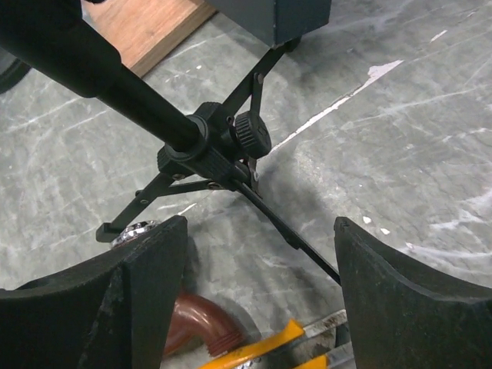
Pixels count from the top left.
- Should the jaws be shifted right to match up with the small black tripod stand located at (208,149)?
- No
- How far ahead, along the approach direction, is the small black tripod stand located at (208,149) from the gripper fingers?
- 0.9 inches
